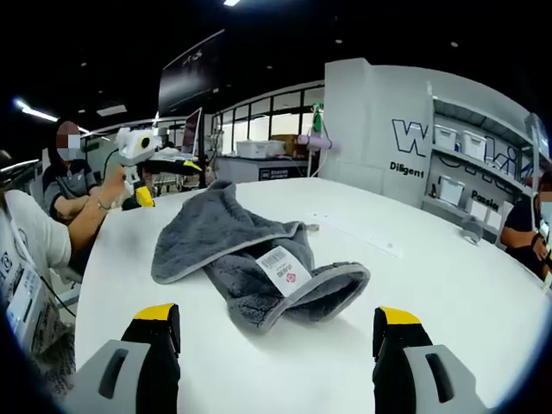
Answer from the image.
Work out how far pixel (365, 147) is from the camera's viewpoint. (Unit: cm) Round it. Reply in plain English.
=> Pixel (365, 147) sits about 224 centimeters away.
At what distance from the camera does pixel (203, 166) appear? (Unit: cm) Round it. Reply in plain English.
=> Estimated at 91 centimeters.
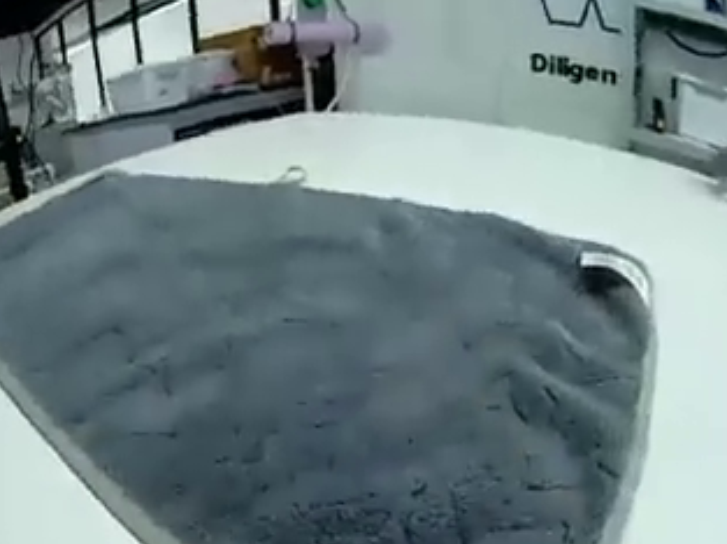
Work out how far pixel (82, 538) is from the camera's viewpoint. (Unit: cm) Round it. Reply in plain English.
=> Pixel (82, 538) sits about 13 centimeters away.
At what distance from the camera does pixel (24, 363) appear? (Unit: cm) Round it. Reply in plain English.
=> Estimated at 22 centimeters.
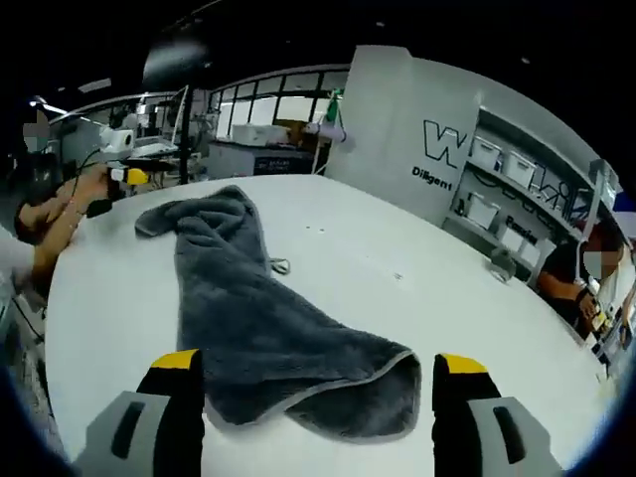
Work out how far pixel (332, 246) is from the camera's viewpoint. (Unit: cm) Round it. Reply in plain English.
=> Pixel (332, 246) sits about 44 centimeters away.
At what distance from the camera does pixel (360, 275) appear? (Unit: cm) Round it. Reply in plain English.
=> Estimated at 37 centimeters.
